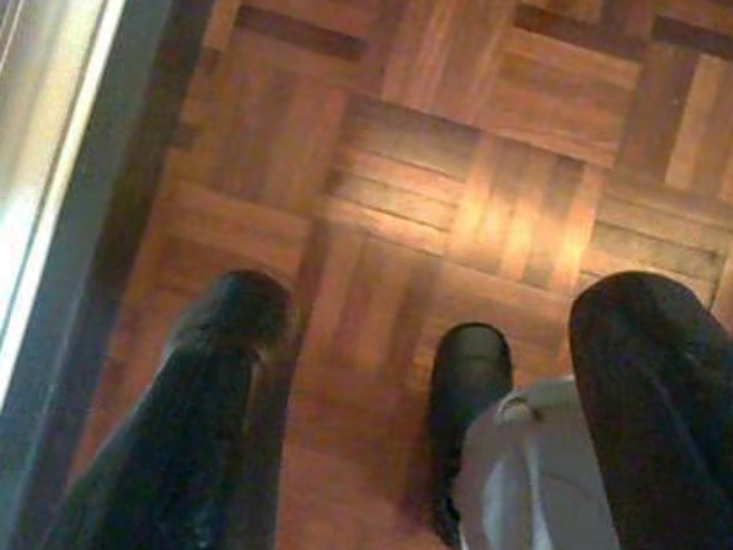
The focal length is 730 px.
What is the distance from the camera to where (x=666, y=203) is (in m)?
0.630

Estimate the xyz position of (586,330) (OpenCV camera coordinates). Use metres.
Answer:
(0.031, 0.008, 0.102)

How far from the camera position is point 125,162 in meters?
0.560

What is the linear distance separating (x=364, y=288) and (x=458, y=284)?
0.083m

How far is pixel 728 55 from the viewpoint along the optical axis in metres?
0.628

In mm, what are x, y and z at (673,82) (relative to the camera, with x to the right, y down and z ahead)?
(272, -171, 630)

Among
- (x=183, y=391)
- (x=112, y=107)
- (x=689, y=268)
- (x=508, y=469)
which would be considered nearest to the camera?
(x=183, y=391)

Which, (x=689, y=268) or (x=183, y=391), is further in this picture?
(x=689, y=268)

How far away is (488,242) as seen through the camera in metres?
0.634

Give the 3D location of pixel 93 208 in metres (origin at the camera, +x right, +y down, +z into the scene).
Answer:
(-0.205, -0.050, 0.543)

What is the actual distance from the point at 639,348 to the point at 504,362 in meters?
0.547

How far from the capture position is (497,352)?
2.024 feet

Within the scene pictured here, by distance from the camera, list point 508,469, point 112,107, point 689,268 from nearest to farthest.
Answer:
point 508,469 → point 112,107 → point 689,268

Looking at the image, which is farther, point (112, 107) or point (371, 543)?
point (371, 543)

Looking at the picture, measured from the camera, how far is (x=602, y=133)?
2.076ft

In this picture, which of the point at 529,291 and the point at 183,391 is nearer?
the point at 183,391

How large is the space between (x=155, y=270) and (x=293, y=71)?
21.5 centimetres

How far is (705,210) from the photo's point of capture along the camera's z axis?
24.78 inches

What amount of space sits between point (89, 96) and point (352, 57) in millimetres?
228

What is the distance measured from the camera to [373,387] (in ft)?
2.084

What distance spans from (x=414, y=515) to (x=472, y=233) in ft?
0.832

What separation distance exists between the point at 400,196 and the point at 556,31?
0.203m

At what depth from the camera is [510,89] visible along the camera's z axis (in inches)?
25.02
